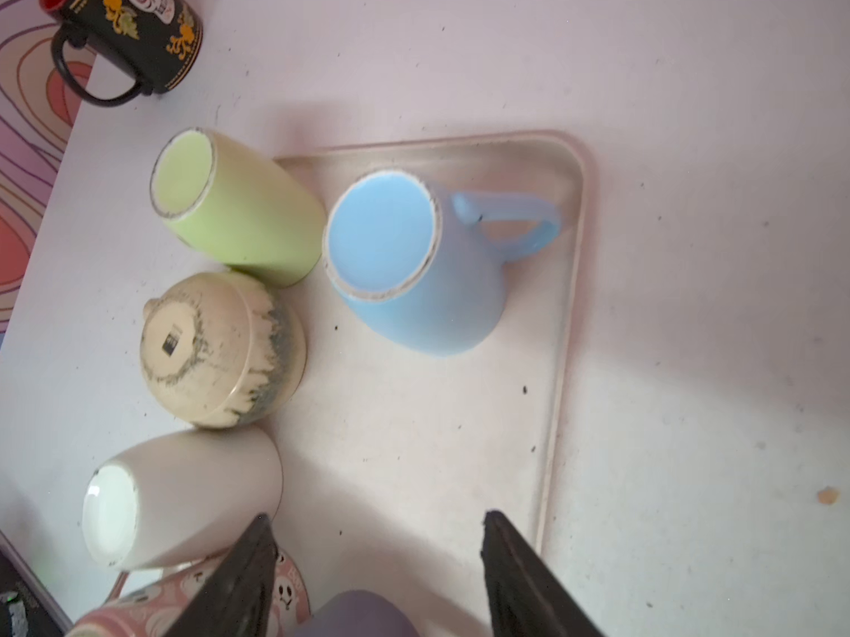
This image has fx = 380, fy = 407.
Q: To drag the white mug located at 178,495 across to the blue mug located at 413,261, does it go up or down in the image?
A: Up
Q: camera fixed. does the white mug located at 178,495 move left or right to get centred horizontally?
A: Right
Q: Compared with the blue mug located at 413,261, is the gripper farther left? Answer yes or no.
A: Yes
